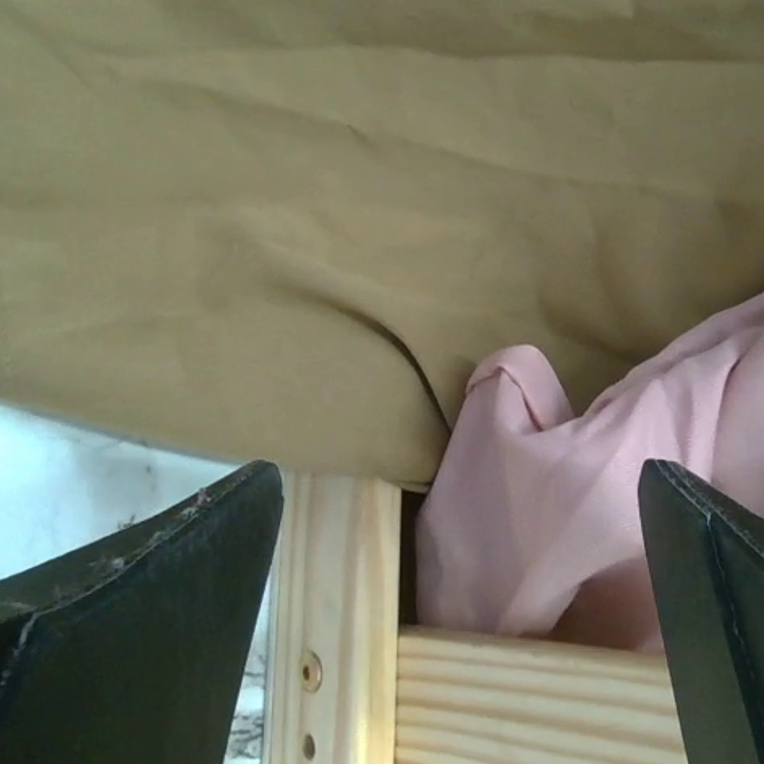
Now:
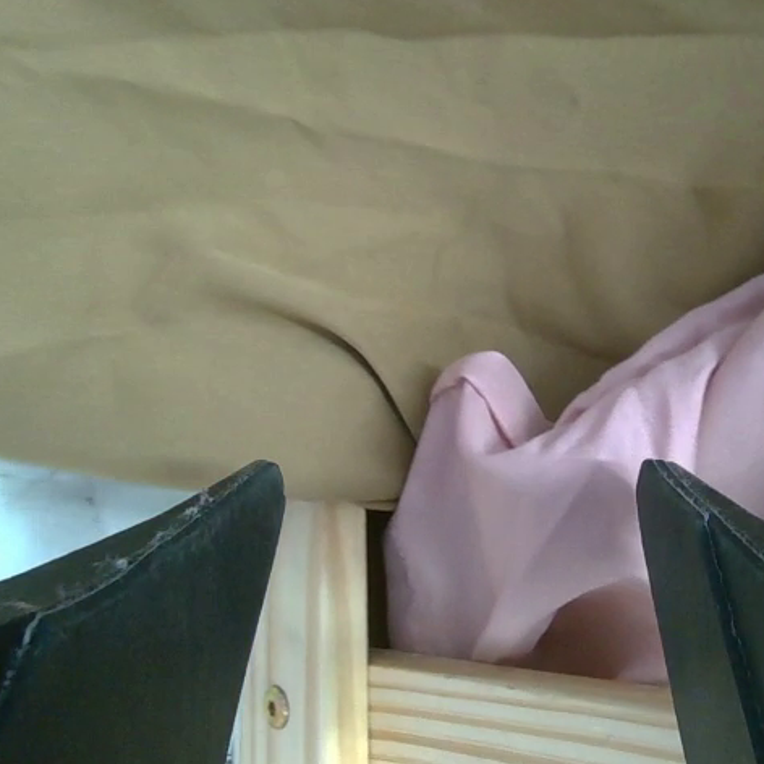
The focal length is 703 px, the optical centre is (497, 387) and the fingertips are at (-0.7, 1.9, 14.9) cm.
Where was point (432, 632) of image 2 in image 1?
[459, 606]
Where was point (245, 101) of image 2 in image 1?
[308, 109]
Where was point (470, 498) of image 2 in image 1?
[502, 479]
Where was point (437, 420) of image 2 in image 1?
[473, 408]
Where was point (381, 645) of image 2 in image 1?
[409, 620]
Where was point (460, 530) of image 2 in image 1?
[491, 509]
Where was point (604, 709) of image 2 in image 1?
[624, 674]
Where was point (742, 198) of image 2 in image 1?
[763, 212]
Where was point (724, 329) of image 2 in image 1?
[743, 331]
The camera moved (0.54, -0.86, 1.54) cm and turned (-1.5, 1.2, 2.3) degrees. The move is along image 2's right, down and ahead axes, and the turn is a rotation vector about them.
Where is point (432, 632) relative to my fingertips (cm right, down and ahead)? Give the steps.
Match in image 1: (459, 606)
Lens distortion: small
With the camera's turn undone = (459, 606) rotated by (1.5, -1.2, -2.3) degrees = (453, 588)
Disparity in y = 588 - 632 = -44 px
Pixels from centre = 588 - 387 = 201 px
Depth = (focal length · move down - pixels from centre · move ahead) / disparity = (703 · (-0.86) - 201 · 1.54) / (-44) = (-604.58 - 309.54) / (-44) = -914.12 / (-44) = 20.8 cm
Right of the camera = (x - centre x) · depth / focal length = (432 - 497) · 20.8 / 703 = -1.9 cm
Down from the camera = (y - centre y) · depth / focal length = (632 - 387) · 20.8 / 703 = 7.2 cm
From the fingertips = (right, down, depth) - fingertips = (-1.9, 7.2, 20.8) - (-0.7, 1.9, 14.9) = (-1.2, 5.3, 5.9) cm
Between the fingers? no
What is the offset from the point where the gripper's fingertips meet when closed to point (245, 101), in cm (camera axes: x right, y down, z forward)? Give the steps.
Match in image 1: (308, 109)
Lens distortion: small
With the camera's turn undone = (308, 109) rotated by (1.5, -1.2, -2.3) degrees = (278, 94)
Disparity in x = 278 - 245 = 33 px
Pixels from centre = 278 - 497 = -219 px
Depth = (focal length · move right - pixels from centre · move ahead) / disparity = (703 · 0.54 - (-219) · 1.54) / 33 = (379.62 - (-337.26)) / 33 = 716.88 / 33 = 21.7 cm
Right of the camera = (x - centre x) · depth / focal length = (245 - 497) · 21.7 / 703 = -7.8 cm
Down from the camera = (y - centre y) · depth / focal length = (101 - 387) · 21.7 / 703 = -8.8 cm
From the fingertips = (right, down, depth) - fingertips = (-7.8, -8.8, 21.7) - (-0.7, 1.9, 14.9) = (-7.1, -10.7, 6.8) cm
Between the fingers? no
